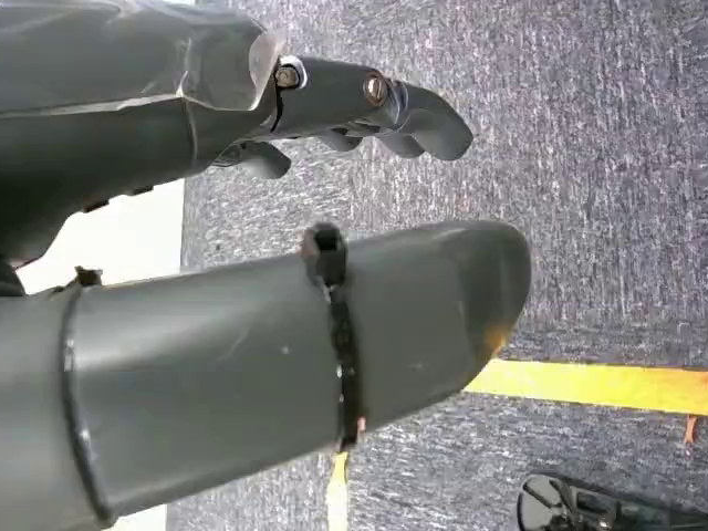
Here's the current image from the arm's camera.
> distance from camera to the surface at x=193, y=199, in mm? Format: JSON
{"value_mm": 908}
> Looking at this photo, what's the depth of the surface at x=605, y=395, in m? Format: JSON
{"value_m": 0.432}
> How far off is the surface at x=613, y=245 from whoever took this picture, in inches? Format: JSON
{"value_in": 16.9}
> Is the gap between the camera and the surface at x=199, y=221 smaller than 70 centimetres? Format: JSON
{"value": false}
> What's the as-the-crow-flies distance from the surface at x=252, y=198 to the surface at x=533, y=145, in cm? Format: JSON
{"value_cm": 46.4}
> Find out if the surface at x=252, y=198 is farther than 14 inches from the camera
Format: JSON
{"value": true}
